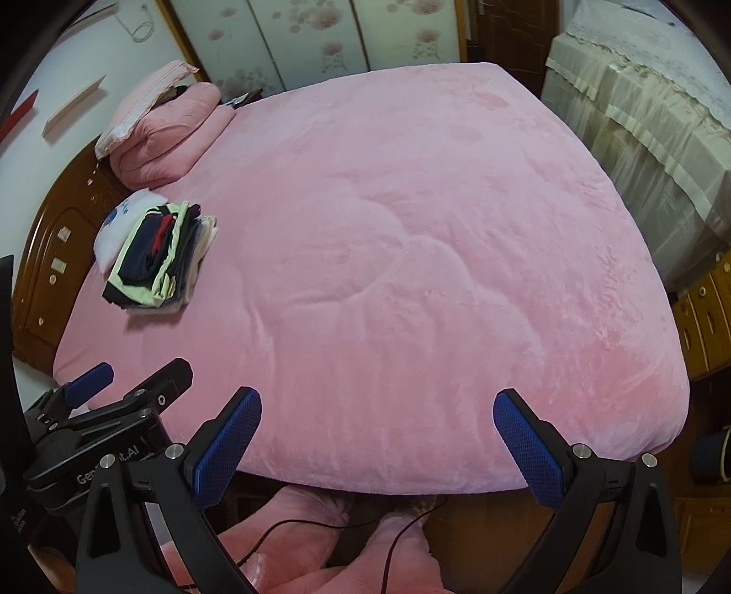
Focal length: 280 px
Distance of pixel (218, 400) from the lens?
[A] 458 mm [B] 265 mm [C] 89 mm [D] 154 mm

[A]

